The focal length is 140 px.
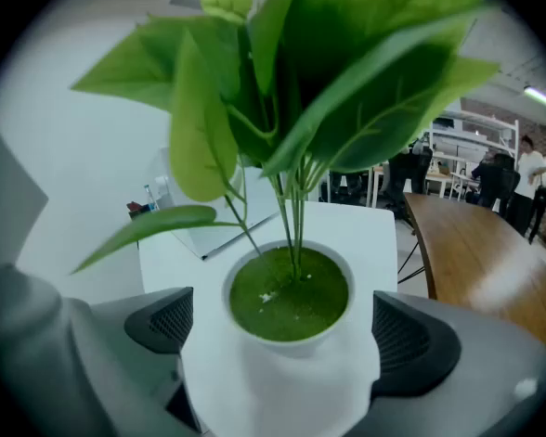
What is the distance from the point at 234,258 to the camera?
29.9 cm

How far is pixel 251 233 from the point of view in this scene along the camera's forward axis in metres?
0.382

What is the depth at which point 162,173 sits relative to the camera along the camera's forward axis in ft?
0.731

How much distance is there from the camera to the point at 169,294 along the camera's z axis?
0.062m

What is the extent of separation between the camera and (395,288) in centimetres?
16.1

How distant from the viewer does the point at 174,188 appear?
23.3 centimetres

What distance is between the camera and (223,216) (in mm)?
314

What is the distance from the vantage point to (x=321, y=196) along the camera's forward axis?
279.7 cm

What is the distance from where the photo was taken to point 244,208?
350mm
